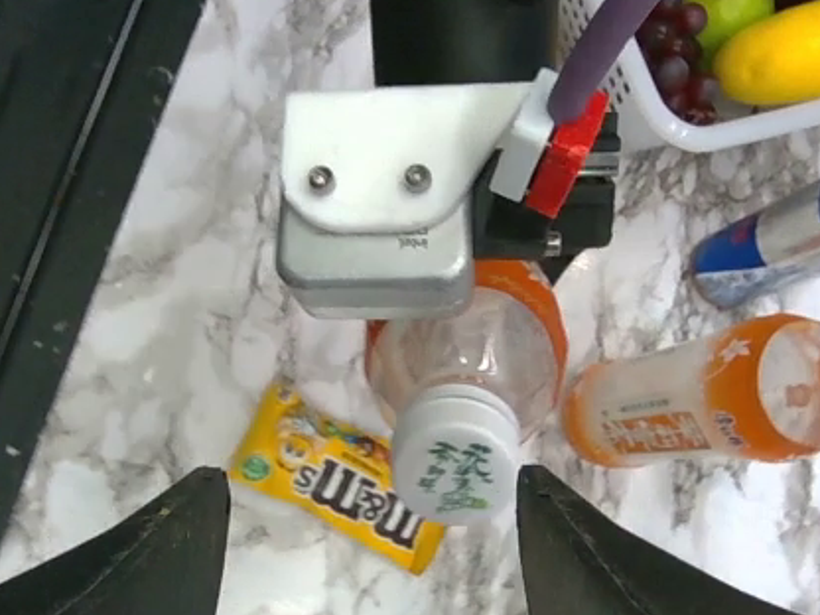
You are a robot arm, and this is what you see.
If the arm carries something sideways from the white cap at 456,440 to the orange-labelled bottle at 775,389, which direction does it move across the picture, right or left?
Answer: Right.
Which side of centre, left or right, is the only one the orange-labelled bottle at 775,389 is present in?
Answer: Right.
Applying a synthetic depth-of-field filter focused right near the lens, which would lose less detail, the orange-labelled bottle at 775,389 or the white cap at 456,440?
Answer: The white cap.
